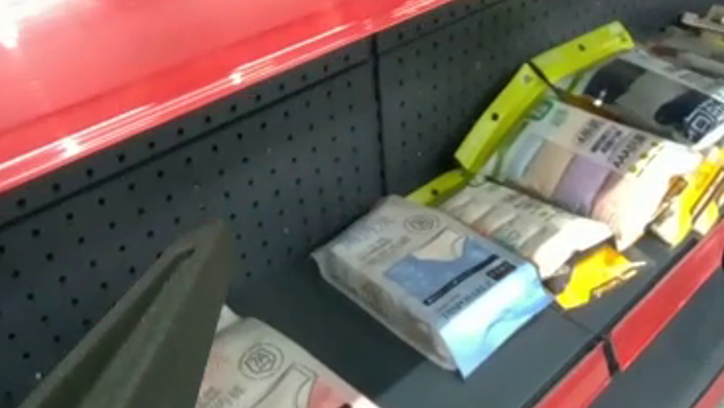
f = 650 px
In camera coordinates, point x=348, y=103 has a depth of 679 millimetres.
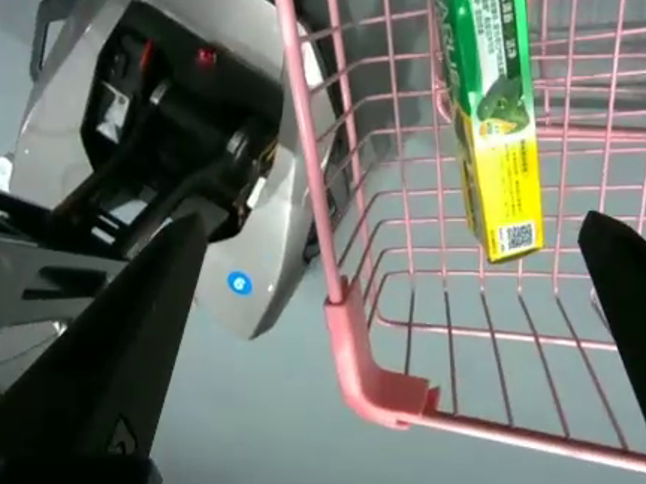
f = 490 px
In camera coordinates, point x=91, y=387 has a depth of 78 millimetres.
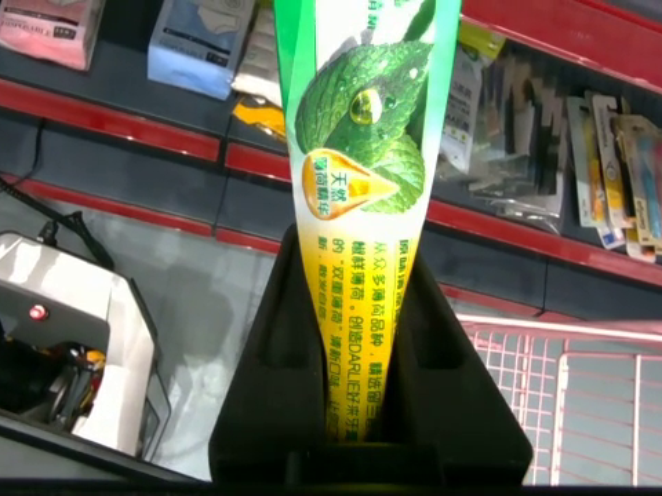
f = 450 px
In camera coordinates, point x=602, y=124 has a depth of 806 millimetres.
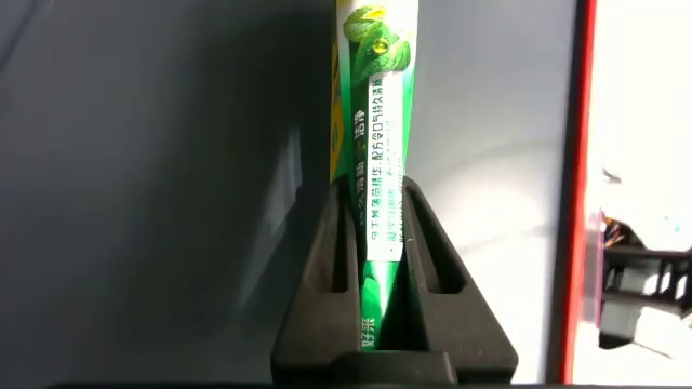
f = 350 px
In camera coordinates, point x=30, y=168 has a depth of 180 millimetres.
